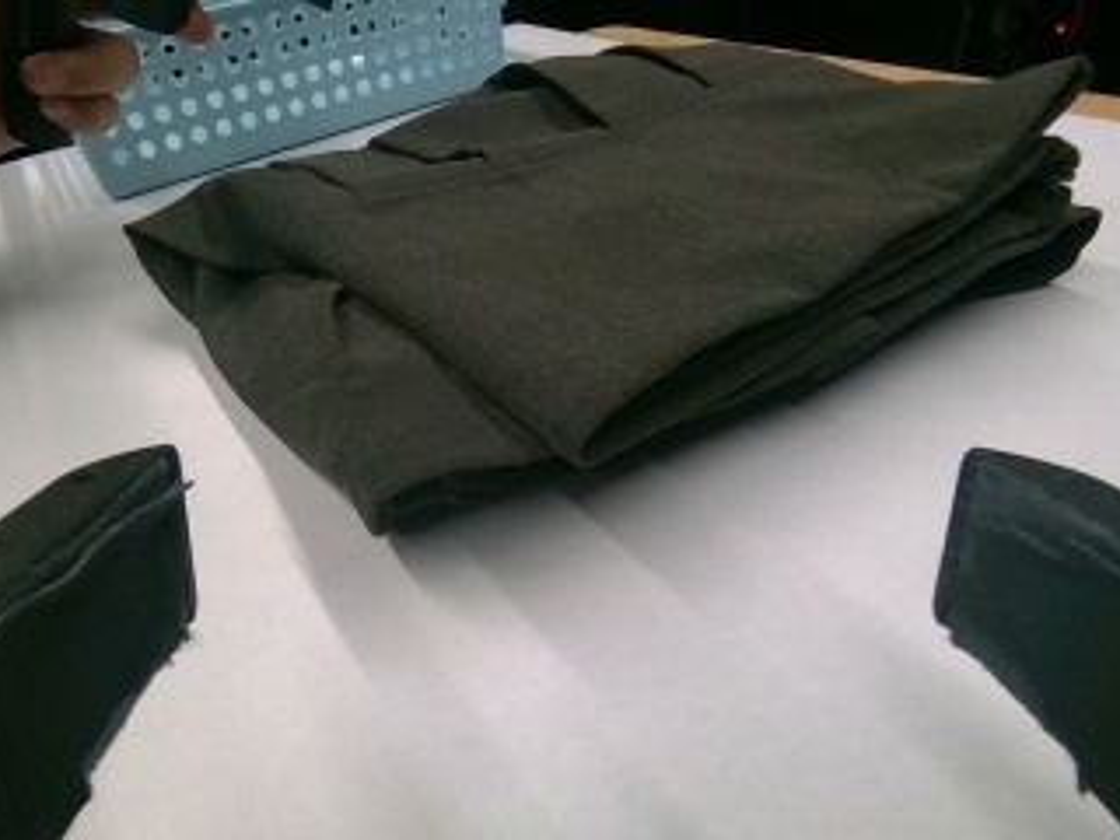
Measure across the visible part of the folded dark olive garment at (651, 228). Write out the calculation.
Real span ≈ 26.6 cm
Opposite edges: (231, 387), (1085, 65)
Apparent span = √((1085 - 231)² + (387 - 65)²) = 913 px
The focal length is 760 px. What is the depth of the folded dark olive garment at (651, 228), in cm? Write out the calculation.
Depth = focal length × real span / apparent span = 760 × 26.6 / 913 = 22.1 cm
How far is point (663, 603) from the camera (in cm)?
16.8
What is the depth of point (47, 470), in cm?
23.8
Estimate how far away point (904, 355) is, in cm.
22.8
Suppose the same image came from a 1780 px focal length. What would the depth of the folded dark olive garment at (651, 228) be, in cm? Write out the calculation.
Depth = focal length × real span / apparent span = 1780 × 26.6 / 913 = 51.9 cm
